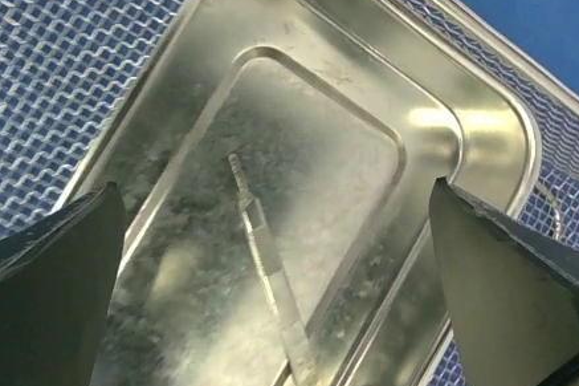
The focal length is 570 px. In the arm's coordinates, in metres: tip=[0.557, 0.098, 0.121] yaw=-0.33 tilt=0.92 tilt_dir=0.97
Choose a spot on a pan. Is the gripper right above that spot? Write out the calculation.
Pan: pixel (162, 251)
Spot straight below the gripper: (202, 168)
Error right in the picture ~ -0.017 m
Error up in the picture ~ -0.034 m
Picture right, in the arm's axes = (cos(yaw), sin(yaw)) = (cos(-0.33), sin(-0.33)) = (0.946, -0.324)
Picture up, in the arm's axes = (-sin(yaw), cos(yaw)) = (0.324, 0.946)
Move = error right * picture right + error up * picture up = -0.017 * (0.946, -0.324) + (-0.034) * (0.324, 0.946) = (-0.027, -0.027) m
Target = tip + move = (0.557, 0.098) + (-0.027, -0.027) = (0.530, 0.071) m
Length of the move = sqrt((-0.027)**2 + (-0.027)**2) = 0.038 m
Lined up (within 0.02 m)? 0.038 >= 0.02, so no
